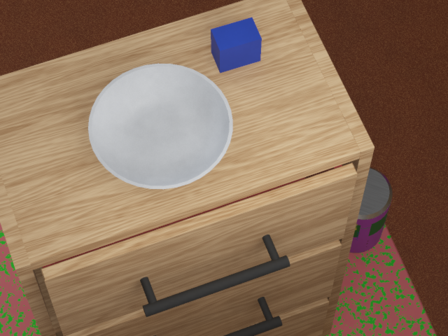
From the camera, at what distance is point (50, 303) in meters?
1.16

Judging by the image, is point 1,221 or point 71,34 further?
point 71,34

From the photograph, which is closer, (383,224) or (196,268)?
(196,268)

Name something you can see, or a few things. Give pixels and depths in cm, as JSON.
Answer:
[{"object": "block", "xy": [236, 45], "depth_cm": 106.8}]

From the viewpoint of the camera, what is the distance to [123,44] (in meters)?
1.11

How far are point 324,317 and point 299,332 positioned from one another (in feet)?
0.12

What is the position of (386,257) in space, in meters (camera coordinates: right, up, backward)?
(0.209, -0.116, -1.542)

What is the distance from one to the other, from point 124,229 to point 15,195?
0.333 feet

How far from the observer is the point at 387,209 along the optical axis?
1.46 metres

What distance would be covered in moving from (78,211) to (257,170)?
161 mm

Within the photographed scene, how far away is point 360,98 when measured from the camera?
2398 mm

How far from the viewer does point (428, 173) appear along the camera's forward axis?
91.32 inches

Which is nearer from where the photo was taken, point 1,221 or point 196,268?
point 1,221

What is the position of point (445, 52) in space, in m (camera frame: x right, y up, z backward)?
(0.454, 0.237, -2.449)

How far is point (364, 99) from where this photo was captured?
94.33 inches

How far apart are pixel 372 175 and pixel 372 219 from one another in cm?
5.7

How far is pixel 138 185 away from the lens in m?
1.02

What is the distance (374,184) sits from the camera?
4.815ft
